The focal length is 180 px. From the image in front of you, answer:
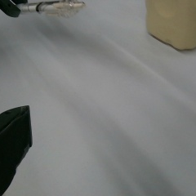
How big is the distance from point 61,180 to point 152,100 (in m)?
0.13

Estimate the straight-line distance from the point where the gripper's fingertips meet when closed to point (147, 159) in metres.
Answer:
0.09

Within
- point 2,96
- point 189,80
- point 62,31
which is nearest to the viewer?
point 189,80

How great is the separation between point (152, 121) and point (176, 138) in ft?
0.10

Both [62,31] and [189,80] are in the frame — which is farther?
[62,31]

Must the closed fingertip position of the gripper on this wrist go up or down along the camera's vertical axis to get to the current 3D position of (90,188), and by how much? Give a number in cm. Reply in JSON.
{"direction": "down", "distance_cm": 8.2}

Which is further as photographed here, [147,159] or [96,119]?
[96,119]

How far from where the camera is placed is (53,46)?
30.3cm

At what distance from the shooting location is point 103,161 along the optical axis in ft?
0.60

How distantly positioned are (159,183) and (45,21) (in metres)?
0.34

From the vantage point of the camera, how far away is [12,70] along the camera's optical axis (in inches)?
11.67

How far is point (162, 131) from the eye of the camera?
184 millimetres

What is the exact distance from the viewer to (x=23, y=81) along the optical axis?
0.28m

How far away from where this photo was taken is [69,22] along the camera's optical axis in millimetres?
328

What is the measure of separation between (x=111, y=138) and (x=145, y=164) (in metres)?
0.04

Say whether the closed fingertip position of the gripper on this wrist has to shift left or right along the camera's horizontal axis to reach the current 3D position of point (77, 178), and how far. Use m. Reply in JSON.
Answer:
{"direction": "left", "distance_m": 0.030}

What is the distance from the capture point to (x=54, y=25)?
33.4cm

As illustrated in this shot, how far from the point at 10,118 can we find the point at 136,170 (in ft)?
0.45

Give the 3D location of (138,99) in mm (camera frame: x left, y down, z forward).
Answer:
(-48, 2, 210)

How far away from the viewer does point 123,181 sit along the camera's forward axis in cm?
16.9

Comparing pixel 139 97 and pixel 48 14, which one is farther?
pixel 139 97

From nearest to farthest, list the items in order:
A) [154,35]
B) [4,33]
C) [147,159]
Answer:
[147,159] < [154,35] < [4,33]

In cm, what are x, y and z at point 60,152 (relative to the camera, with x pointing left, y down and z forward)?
(4.2, 6.1, 20.0)

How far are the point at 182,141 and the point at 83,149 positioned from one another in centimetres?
10.2

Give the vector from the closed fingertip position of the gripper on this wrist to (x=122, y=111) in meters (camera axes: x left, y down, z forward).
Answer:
(-0.020, 0.009, 0.095)

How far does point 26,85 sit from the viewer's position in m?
0.27

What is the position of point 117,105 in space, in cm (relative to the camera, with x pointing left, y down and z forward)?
(-2.3, 0.9, 21.3)
